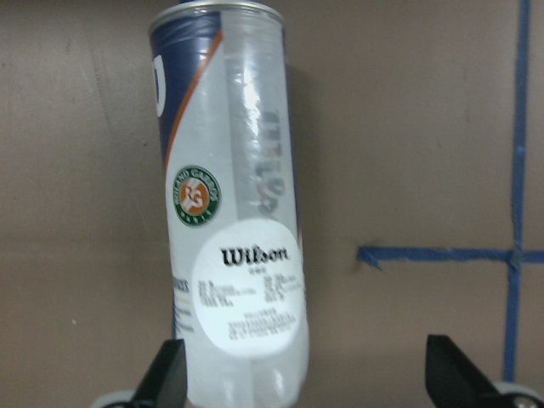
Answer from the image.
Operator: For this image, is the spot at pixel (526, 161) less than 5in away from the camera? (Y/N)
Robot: N.
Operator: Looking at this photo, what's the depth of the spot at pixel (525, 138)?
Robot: It's 285mm away.
